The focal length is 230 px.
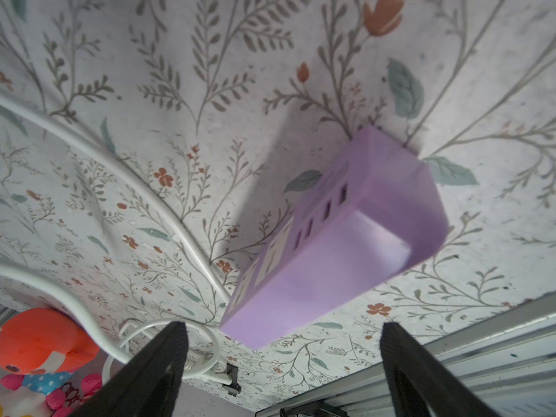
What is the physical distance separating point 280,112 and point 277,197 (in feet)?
0.161

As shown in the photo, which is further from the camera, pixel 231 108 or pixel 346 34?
pixel 231 108

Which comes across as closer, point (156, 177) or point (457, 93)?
point (457, 93)

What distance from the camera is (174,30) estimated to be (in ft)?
0.327

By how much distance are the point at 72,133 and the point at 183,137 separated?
0.081 m

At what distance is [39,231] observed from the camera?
0.878 feet

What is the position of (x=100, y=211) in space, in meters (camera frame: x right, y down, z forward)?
(-0.154, 0.002, 0.207)

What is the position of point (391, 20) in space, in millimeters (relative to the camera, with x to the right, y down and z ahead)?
(40, -62, 80)

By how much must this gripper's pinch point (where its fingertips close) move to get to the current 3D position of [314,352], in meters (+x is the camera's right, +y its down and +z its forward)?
(0.041, 0.109, 0.181)

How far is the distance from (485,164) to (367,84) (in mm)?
62

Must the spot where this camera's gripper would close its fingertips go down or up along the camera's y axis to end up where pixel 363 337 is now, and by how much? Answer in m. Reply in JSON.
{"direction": "down", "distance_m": 0.065}

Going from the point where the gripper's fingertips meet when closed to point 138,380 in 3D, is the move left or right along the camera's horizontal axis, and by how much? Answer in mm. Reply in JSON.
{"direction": "left", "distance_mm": 42}

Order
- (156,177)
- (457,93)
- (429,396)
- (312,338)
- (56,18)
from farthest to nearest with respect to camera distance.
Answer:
(312,338), (156,177), (56,18), (457,93), (429,396)

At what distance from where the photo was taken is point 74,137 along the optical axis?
153 mm

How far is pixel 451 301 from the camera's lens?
0.523 ft

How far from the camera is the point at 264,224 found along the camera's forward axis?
161 millimetres

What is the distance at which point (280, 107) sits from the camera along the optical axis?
10.9cm

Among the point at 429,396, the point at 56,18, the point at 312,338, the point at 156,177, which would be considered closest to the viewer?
the point at 429,396

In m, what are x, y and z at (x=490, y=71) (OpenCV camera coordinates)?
(0.076, -0.046, 0.081)

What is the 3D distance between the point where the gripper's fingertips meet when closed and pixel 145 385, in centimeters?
4.9

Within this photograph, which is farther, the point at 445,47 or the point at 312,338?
the point at 312,338

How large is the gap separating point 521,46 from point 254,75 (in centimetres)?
9.6

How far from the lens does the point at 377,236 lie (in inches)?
2.97

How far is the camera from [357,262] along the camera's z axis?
8.5 centimetres

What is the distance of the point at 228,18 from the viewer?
92 millimetres

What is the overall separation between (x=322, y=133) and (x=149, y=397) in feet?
0.380

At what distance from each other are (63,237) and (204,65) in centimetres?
27.0
